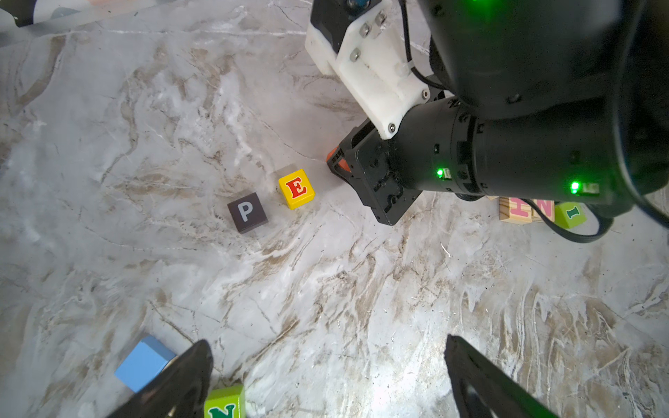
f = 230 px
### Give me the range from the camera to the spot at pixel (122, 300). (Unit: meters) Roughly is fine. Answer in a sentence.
Looking through the camera, the spot at pixel (122, 300) is about 0.21 meters away.

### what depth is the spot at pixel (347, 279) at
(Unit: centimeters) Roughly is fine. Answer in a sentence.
From the viewpoint of this photo, the spot at pixel (347, 279) is 25 centimeters away.

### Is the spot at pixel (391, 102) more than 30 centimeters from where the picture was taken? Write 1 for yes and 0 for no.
0

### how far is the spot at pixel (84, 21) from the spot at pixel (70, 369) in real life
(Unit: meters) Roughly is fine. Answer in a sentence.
The Euclidean distance from the spot at pixel (70, 369) to the spot at pixel (84, 21) measures 0.33 meters.

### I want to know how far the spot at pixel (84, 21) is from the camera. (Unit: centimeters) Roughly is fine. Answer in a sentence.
Looking through the camera, the spot at pixel (84, 21) is about 26 centimeters away.

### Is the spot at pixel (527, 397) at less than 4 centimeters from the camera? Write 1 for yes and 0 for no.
0

